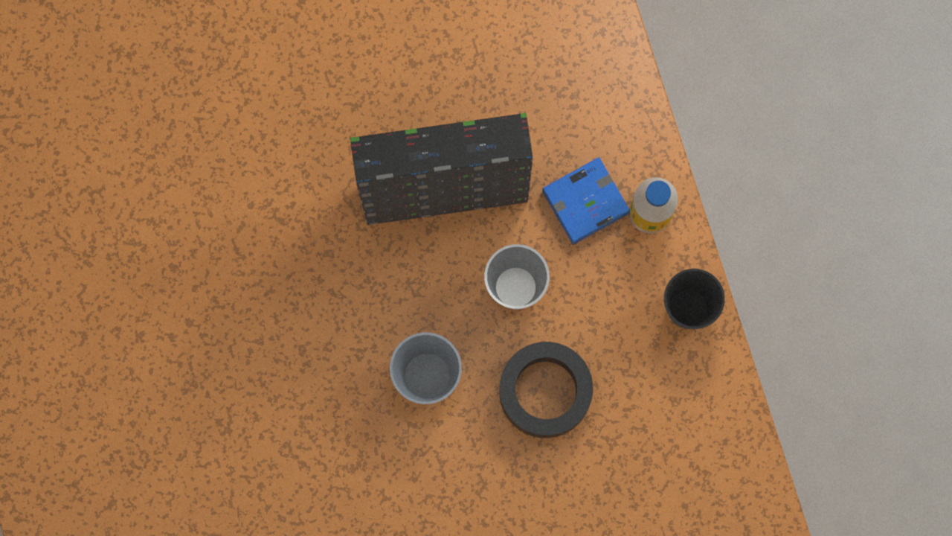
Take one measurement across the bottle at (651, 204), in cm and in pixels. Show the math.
Physical size: about 5.1 cm
Endpoints: (632, 198), (673, 212)
Size in the image = sqrt((673 - 632)^2 + (212 - 198)^2) = 43 px
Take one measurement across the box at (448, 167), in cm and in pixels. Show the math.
Physical size: about 20.3 cm
Endpoints: (356, 181), (532, 156)
Size in the image = sqrt((532 - 356)^2 + (181 - 156)^2) = 178 px
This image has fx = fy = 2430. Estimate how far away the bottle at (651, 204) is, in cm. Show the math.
Depth = focal length * physical size / size in the image = 2430 * 5.1 / 43 = 288.2 cm
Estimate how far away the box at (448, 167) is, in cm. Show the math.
Depth = focal length * physical size / size in the image = 2430 * 20.3 / 178 = 277.1 cm
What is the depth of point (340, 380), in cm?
302.0
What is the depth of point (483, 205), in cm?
303.1
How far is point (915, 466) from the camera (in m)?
3.71
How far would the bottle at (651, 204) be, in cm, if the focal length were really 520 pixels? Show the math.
Depth = focal length * physical size / size in the image = 520 * 5.1 / 43 = 61.7 cm
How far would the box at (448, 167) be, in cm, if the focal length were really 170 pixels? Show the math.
Depth = focal length * physical size / size in the image = 170 * 20.3 / 178 = 19.4 cm
